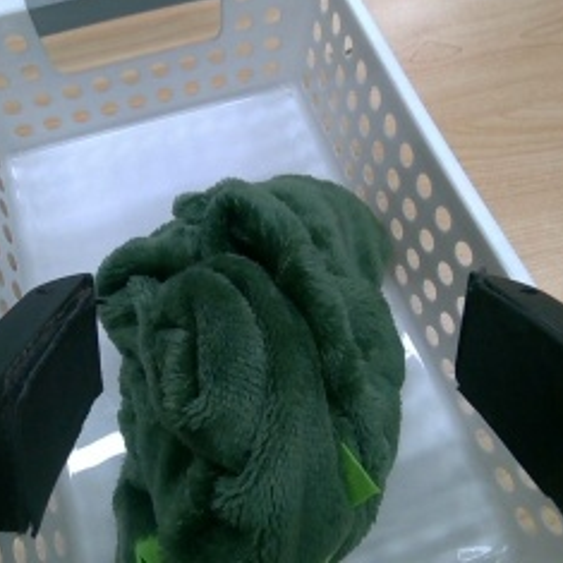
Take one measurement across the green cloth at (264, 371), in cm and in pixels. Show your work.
Real size ≈ 10.0 cm
Endpoints: (121, 382), (403, 361)
Apparent size = √((403 − 121)² + (382 − 361)²) = 283 px
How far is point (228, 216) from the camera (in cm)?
16.0
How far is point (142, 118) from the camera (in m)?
0.265
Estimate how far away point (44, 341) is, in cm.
7.7
